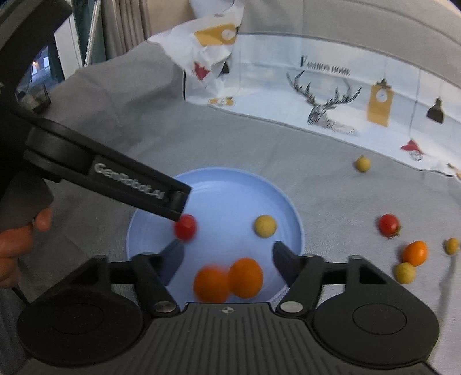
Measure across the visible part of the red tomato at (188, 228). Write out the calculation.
Actual size ≈ 2.6 cm
Endpoints: (174, 225), (196, 230)
Size in pixels = √((196 - 174)² + (230 - 225)²) = 23 px
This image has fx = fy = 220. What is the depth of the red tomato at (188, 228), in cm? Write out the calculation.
Distance from the camera = focal length · actual size / size in pixels = 220 · 2.6 / 23 = 24.9 cm
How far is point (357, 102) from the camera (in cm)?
42.8
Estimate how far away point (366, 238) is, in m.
0.235
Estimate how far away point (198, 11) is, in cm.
43.4
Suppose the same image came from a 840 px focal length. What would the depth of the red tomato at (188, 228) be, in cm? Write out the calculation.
Distance from the camera = focal length · actual size / size in pixels = 840 · 2.6 / 23 = 95.0 cm
